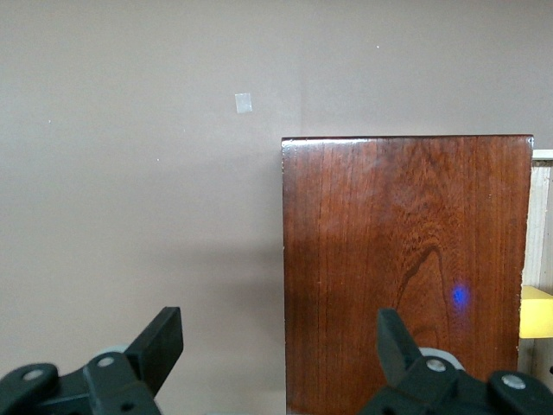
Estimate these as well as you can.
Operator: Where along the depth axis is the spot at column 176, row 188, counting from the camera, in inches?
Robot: Roughly 21.5 inches.
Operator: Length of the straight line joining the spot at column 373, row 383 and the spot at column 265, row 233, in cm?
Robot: Roughly 27.4 centimetres.
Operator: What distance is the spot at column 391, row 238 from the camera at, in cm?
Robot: Roughly 34.7 centimetres.
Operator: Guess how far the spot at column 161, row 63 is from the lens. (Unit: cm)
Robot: Roughly 52.4 centimetres.
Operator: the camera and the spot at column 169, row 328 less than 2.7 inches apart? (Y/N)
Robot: N.
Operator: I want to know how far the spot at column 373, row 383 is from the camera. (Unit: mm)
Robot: Roughly 367 millimetres.
